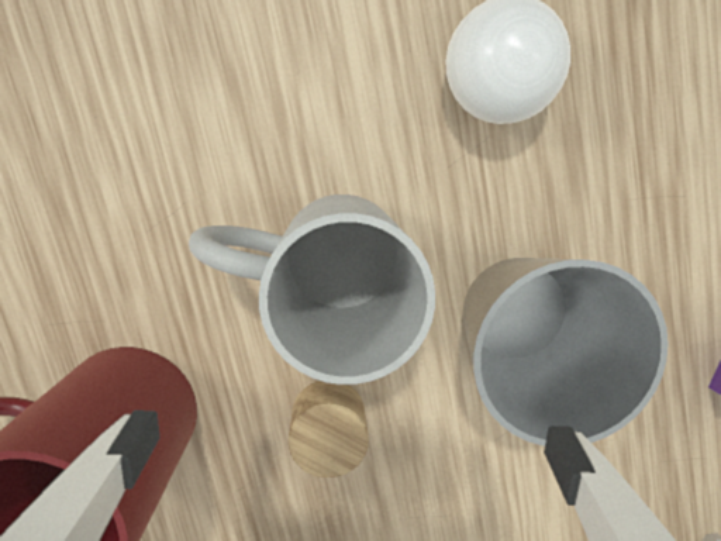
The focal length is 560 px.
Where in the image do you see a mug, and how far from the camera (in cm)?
[333, 288], 30.5 cm

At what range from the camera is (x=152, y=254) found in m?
0.30

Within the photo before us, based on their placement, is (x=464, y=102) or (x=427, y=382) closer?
(x=464, y=102)

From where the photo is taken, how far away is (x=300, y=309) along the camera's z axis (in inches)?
10.70

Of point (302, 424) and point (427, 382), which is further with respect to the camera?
point (427, 382)

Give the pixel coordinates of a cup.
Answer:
(563, 345)

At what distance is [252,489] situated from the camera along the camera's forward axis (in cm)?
33.2

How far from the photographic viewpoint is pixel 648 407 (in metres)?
0.34

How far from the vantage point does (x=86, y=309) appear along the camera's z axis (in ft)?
1.00

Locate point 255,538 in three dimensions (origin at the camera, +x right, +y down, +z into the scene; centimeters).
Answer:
(-6.4, 16.4, 33.9)

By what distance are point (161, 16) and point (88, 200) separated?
102 millimetres

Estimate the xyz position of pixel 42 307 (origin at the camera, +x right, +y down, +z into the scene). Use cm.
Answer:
(-17.3, 2.0, 30.3)

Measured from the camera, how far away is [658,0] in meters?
0.29

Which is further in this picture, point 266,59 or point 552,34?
point 266,59

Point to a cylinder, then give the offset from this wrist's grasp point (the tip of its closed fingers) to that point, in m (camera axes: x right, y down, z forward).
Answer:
(328, 430), offset (-0.014, 0.039, 0.137)

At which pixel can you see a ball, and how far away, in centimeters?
[507,59], 23.6 centimeters

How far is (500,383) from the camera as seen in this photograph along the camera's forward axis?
0.28 metres

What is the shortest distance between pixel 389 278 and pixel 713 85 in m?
0.20

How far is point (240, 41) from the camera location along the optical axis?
28.1 cm

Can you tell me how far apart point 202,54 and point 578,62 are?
0.640 feet

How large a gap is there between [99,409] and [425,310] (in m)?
0.15
